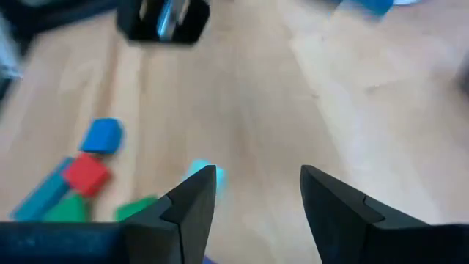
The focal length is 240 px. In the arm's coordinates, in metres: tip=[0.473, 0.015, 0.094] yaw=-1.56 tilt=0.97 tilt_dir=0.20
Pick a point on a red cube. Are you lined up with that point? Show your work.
Red cube: pixel (85, 176)
Going straight down, the gripper lands at: (281, 222)
Gap right in the image ≈ -0.179 m
Gap up in the image ≈ 0.044 m
Image right, in the arm's axes = (cos(yaw), sin(yaw)) = (cos(-1.56), sin(-1.56)) = (0.011, -1.000)
Image up, in the arm's axes = (-sin(yaw), cos(yaw)) = (1.000, 0.011)
Move = gap right * image right + gap up * image up = -0.179 * (0.011, -1.000) + 0.044 * (1.000, 0.011) = (0.042, 0.179) m
Goal = tip + move = (0.473, 0.015) + (0.042, 0.179) = (0.515, 0.194) m
Length of the move = sqrt(0.042^2 + 0.179^2) = 0.184 m
Lined up (within 0.02 m)? 0.184 >= 0.02, so no
